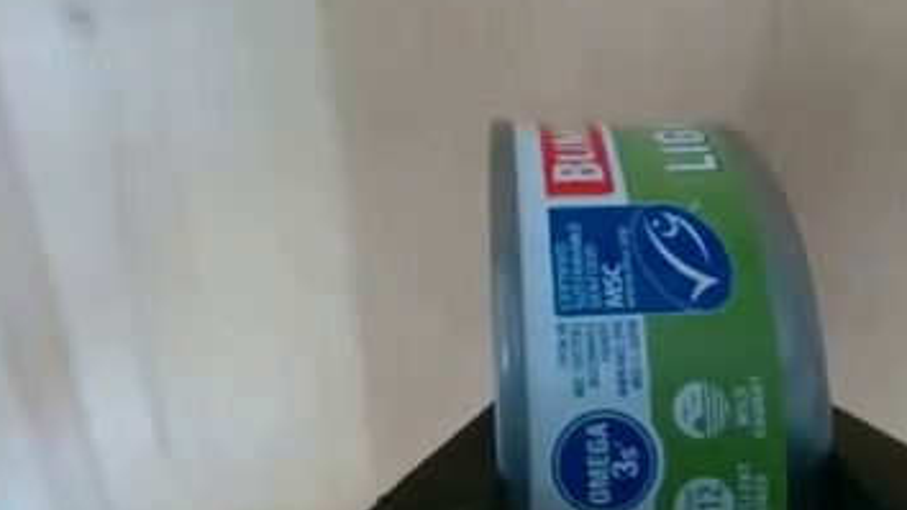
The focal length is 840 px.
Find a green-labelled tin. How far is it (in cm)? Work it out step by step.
Location: (654, 434)
Edges: (497, 433), (829, 418)
Size in pixels = sqrt((829 - 497)^2 + (433 - 418)^2) = 332 px
Actual size: about 3.4 cm
Depth = focal length * actual size / size in pixels = 840 * 3.4 / 332 = 8.6 cm
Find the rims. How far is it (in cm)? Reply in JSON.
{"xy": [508, 472], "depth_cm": 8.1}
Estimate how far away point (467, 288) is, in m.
0.196
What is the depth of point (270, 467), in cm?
23.5
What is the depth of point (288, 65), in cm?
18.6
